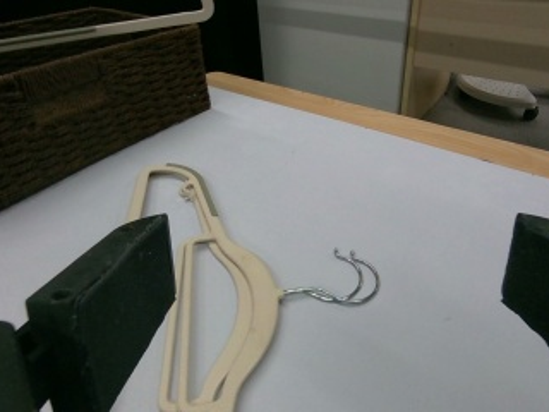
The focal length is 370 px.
- The twin hooks seen at x=354, y=278 to the spot at pixel x=359, y=388, how far?
A. 19 centimeters
B. 9 centimeters
- B
- What's the camera's distance to the twin hooks seen at x=354, y=278?
A. 29 centimeters
B. 53 centimeters
- A
- Depth ordering question: the spot at pixel x=18, y=122 in front of the spot at pixel x=102, y=126 relative to the camera?
A. No
B. Yes
- B
- Out of the spot at pixel x=359, y=388 and the spot at pixel x=115, y=268, which is closer in?
A. the spot at pixel x=359, y=388
B. the spot at pixel x=115, y=268
- B
- Tell me which of the spot at pixel x=417, y=98 and the spot at pixel x=108, y=320 sits nearer to the lens.
A. the spot at pixel x=417, y=98
B. the spot at pixel x=108, y=320
- B
- Can you tell how far the spot at pixel x=259, y=344 is from the camera?
A. 26 centimeters
B. 73 centimeters
C. 44 centimeters
- A
- how far is it the spot at pixel x=115, y=268 to the spot at pixel x=417, y=98
A. 174 centimeters
B. 308 centimeters
- A
- Roughly how far is the spot at pixel x=259, y=344 from the spot at pixel x=102, y=126 in the actual scene?
A. 69 centimeters
B. 34 centimeters
- B
